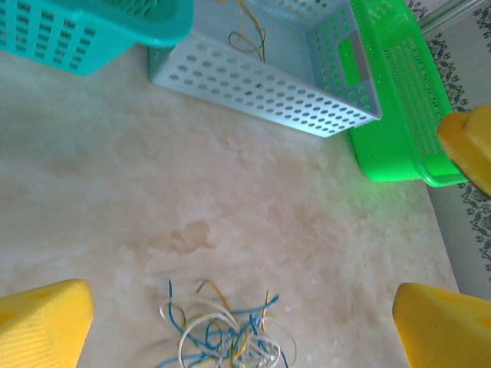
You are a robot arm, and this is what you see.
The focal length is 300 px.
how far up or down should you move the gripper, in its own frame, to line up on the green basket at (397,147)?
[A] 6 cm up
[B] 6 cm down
B
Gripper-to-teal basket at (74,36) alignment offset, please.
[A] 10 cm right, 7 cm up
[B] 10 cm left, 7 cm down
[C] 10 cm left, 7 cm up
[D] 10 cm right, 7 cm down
C
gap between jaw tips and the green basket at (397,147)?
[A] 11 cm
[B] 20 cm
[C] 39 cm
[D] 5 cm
C
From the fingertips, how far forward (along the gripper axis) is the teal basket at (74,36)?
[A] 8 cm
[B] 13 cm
B
